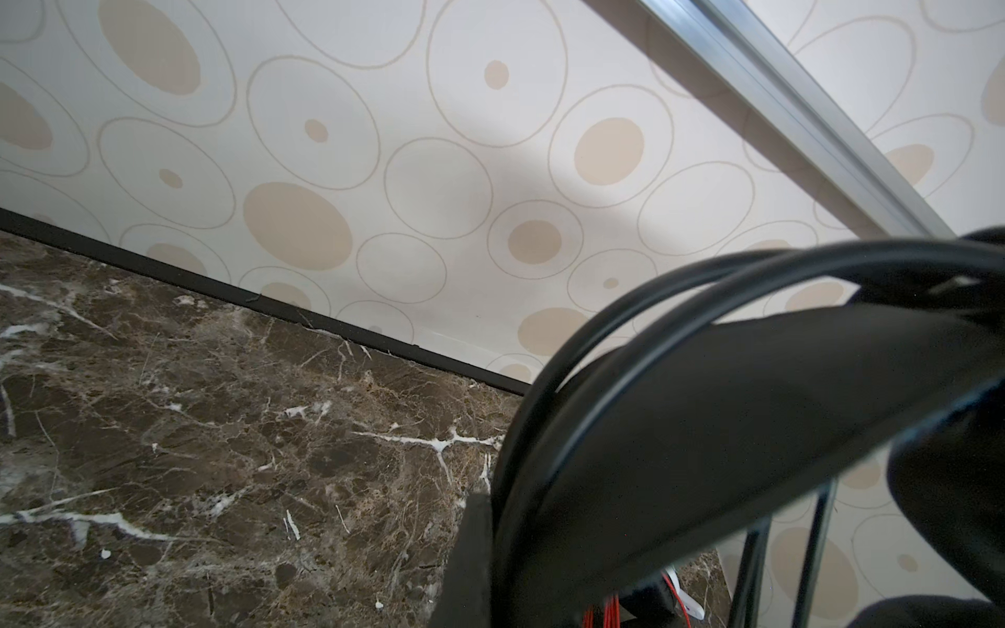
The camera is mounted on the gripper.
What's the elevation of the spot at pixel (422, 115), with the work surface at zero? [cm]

26.2 cm

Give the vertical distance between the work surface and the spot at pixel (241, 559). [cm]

0.0 cm

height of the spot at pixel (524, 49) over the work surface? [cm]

33.9 cm

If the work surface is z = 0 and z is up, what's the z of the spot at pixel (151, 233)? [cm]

1.7 cm

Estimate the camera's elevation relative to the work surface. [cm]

40.6 cm

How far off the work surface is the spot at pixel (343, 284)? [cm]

4.0 cm

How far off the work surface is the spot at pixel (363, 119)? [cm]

23.5 cm

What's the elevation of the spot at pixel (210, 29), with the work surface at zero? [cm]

23.9 cm

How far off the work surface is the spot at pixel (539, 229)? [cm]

22.2 cm

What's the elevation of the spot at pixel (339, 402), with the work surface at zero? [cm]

0.0 cm

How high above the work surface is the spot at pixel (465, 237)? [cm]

17.3 cm

